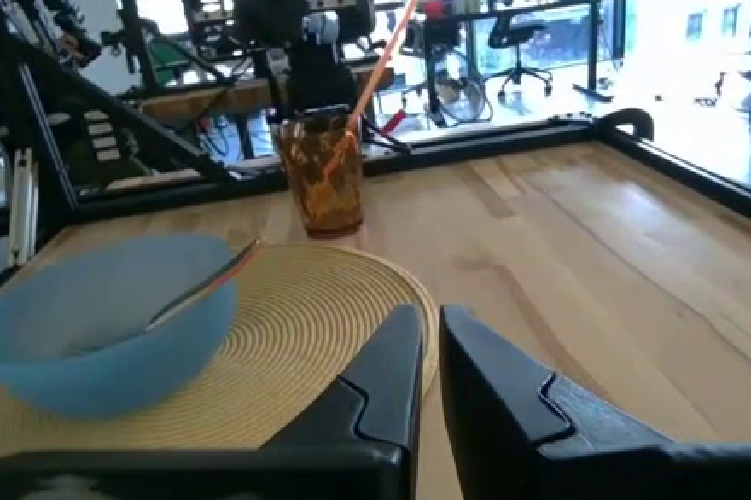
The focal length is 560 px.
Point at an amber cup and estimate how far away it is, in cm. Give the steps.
Location: (318, 151)
Endpoints: (315, 120), (324, 237)
Span in pixels = sqrt((324 - 315)^2 + (237 - 120)^2) = 117 px
Physical span ≈ 11.9 cm
Depth = focal length * physical span / span in pixels = 560 * 11.9 / 117 = 57.0 cm
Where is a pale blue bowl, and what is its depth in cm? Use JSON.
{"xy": [84, 304], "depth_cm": 42.5}
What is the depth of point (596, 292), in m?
0.417
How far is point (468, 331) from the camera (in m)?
0.095
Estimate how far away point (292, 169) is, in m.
0.552
